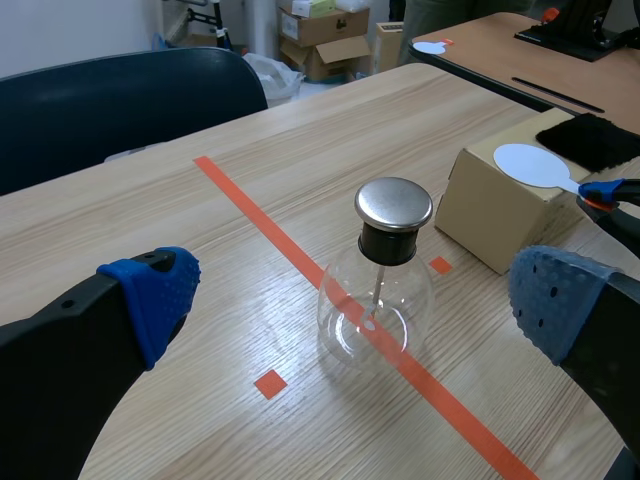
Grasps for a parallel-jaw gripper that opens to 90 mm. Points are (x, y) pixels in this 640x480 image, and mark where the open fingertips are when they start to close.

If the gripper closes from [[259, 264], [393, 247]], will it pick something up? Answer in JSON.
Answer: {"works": false, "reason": "finger_hits_object"}

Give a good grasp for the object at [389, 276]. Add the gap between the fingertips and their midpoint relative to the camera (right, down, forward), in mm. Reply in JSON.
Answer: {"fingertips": [[326, 249], [448, 229]], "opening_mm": 89, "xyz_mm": [45, -6, 267]}

